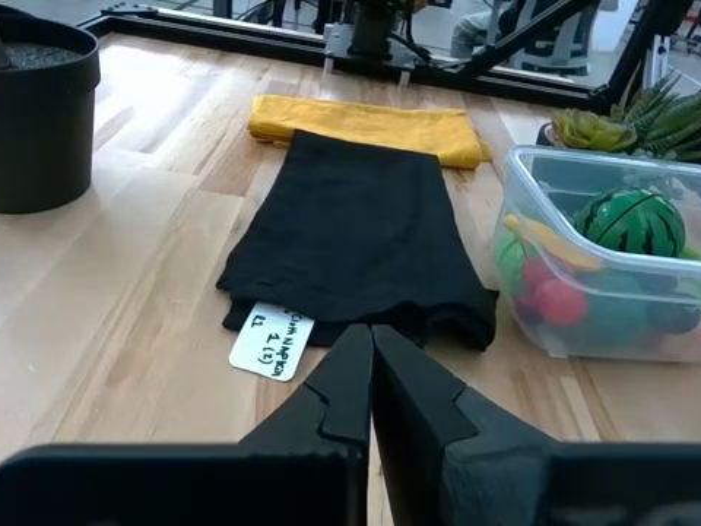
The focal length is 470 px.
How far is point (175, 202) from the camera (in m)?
0.351
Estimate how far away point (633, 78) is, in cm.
64.9
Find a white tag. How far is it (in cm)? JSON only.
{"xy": [267, 348], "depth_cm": 25.2}
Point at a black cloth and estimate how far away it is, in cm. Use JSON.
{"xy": [349, 254], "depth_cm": 31.7}
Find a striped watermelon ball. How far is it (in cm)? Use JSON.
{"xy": [631, 221], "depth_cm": 28.0}
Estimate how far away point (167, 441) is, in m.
0.206
